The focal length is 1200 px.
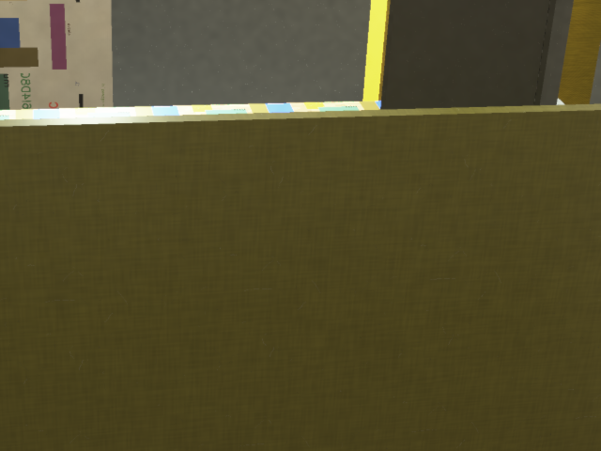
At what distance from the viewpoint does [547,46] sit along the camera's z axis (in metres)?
1.807

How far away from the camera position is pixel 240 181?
4.750ft

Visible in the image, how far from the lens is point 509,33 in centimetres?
181.9

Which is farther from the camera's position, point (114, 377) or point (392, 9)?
point (392, 9)

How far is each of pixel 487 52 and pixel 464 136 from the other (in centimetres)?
40.5

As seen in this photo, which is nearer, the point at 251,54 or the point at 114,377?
the point at 114,377

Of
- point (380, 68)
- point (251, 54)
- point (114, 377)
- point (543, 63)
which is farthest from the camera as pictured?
point (251, 54)

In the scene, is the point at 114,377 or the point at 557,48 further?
the point at 557,48

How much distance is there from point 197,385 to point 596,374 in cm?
57.0

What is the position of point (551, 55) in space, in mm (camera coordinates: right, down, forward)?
(387, -261, 1848)

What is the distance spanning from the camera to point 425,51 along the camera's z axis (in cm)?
188.5

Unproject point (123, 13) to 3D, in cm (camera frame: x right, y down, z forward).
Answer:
(-85.2, -101.9, 577.2)

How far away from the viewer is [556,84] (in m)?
1.952

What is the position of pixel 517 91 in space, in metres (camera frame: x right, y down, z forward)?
(0.336, -0.207, 1.852)

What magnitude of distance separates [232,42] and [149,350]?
407.3 centimetres

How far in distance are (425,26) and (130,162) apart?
25.62 inches

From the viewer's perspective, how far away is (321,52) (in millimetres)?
5433

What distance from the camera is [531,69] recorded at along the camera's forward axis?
182.8 cm

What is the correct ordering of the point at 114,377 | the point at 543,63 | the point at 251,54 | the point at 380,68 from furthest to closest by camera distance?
the point at 251,54 > the point at 380,68 > the point at 543,63 > the point at 114,377

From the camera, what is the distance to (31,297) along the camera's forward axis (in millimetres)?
1463

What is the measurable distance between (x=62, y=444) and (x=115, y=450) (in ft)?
0.234

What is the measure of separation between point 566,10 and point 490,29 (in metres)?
0.143

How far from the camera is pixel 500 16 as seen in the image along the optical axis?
5.950ft
